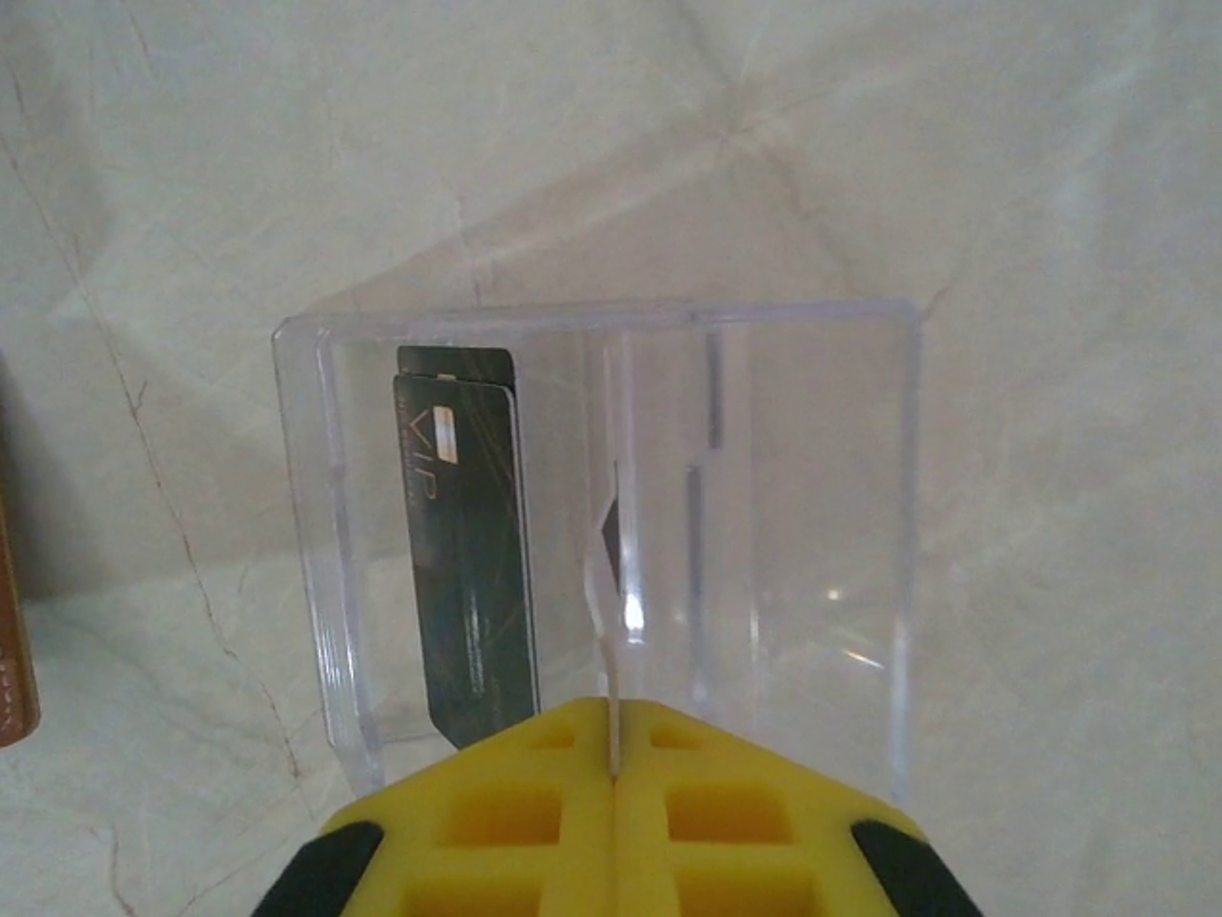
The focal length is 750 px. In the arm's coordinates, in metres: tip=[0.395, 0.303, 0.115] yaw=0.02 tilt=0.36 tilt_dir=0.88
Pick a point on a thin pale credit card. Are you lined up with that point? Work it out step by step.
Thin pale credit card: pixel (613, 723)
Going straight down, the gripper lands at: (547, 597)
Offset right in the image ≈ -0.002 m
Offset up in the image ≈ 0.008 m, ignoring height (the point only appears below the landing spot because of the viewpoint)
Image right, in the arm's axes = (cos(yaw), sin(yaw)) = (cos(0.02), sin(0.02)) = (1.000, 0.020)
Image up, in the arm's axes = (-sin(yaw), cos(yaw)) = (-0.020, 1.000)
Move = offset right × image right + offset up × image up = -0.002 × (1.000, 0.020) + 0.008 × (-0.020, 1.000) = (-0.002, 0.008) m
Target = tip + move = (0.395, 0.303) + (-0.002, 0.008) = (0.393, 0.311) m
Distance to move = √((-0.002)² + 0.008²) = 0.008 m
Lined up (within 0.02 m)? 0.008 < 0.02, so yes
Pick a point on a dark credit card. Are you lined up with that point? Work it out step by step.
Dark credit card: pixel (468, 537)
Going straight down, the gripper lands at: (547, 597)
Offset right in the image ≈ -0.013 m
Offset up in the image ≈ 0.009 m
Image right, in the arm's axes = (cos(yaw), sin(yaw)) = (cos(0.02), sin(0.02)) = (1.000, 0.020)
Image up, in the arm's axes = (-sin(yaw), cos(yaw)) = (-0.020, 1.000)
Move = offset right × image right + offset up × image up = -0.013 × (1.000, 0.020) + 0.009 × (-0.020, 1.000) = (-0.013, 0.009) m
Target = tip + move = (0.395, 0.303) + (-0.013, 0.009) = (0.382, 0.312) m
Distance to move = √((-0.013)² + 0.009²) = 0.016 m
Lined up (within 0.02 m)? 0.016 < 0.02, so yes
